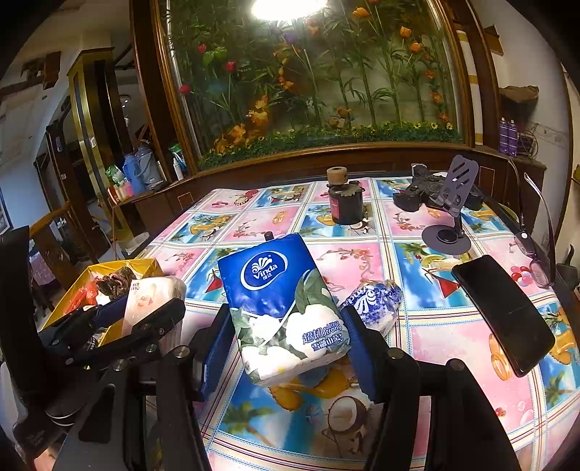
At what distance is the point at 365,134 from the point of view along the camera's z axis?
107.0 cm

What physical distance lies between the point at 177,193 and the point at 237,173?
19.15 inches

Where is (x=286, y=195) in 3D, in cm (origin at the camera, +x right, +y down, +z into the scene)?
(0.1, -13.8, 54.8)

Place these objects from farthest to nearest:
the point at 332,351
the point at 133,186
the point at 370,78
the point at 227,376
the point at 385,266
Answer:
the point at 133,186
the point at 370,78
the point at 385,266
the point at 227,376
the point at 332,351

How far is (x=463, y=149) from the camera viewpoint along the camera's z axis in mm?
852

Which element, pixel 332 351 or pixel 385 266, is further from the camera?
pixel 385 266

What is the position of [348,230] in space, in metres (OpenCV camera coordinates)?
(0.100, -0.033, 0.352)

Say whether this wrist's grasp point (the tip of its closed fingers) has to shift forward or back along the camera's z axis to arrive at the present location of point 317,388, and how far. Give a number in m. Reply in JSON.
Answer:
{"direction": "forward", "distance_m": 0.028}

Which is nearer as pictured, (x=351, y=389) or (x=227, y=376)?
(x=351, y=389)

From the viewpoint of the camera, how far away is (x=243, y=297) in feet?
0.357

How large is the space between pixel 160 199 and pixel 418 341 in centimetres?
167.6

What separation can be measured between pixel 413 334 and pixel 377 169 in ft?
3.760

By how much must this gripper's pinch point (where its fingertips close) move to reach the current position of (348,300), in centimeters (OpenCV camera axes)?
(5.6, 0.9, 6.7)

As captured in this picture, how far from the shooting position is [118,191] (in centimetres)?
154.6

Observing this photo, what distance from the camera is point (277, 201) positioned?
52.5 centimetres

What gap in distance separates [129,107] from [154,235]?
4.682 metres

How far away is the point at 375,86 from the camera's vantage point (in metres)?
0.927

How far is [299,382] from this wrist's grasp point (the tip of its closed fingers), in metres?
0.085

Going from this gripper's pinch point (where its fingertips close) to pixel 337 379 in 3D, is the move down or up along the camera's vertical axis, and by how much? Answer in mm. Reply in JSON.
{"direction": "down", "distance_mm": 71}

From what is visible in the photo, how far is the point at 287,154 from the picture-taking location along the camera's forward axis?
1.185 meters

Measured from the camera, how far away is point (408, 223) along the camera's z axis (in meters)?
0.331

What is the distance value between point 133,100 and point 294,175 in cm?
429.7

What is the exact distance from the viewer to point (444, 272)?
22.3cm

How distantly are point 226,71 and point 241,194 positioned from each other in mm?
1033

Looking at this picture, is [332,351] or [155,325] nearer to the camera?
[332,351]

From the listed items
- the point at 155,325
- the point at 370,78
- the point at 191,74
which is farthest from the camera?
the point at 191,74

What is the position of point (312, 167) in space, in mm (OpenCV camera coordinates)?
(147, -474, 1201)
